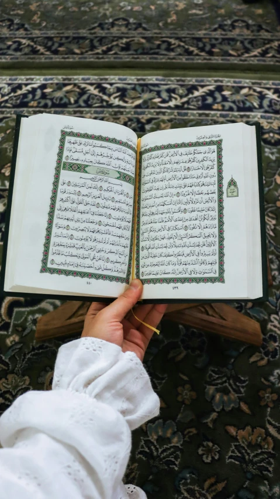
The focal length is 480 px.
**What's the depth of the book spine in this frame? (Unit: centimeters)**
Approx. 50.7cm

**Quick question, how long is the book page located at 79,209? (Unit: centimeters)**
Approx. 17.5cm

**How far into the scene is the book page located at 79,209, counting from the camera? (Unit: centimeters)**
Approx. 48.2cm

